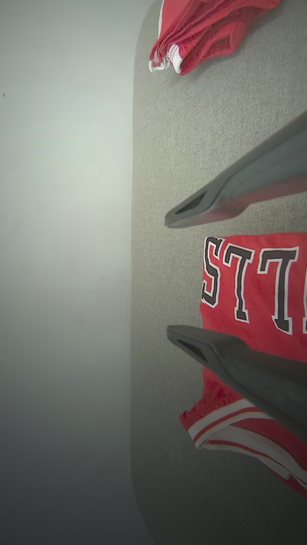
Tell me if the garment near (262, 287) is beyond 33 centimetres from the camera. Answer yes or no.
no
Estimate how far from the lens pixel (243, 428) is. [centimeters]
around 22.1 centimetres
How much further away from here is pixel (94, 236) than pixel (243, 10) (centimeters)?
around 42.1 centimetres
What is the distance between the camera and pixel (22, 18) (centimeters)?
around 46.7 centimetres
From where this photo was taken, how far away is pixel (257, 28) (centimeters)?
around 20.2 centimetres
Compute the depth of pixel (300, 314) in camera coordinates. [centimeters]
around 15.8 centimetres
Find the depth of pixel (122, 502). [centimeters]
around 77.7 centimetres
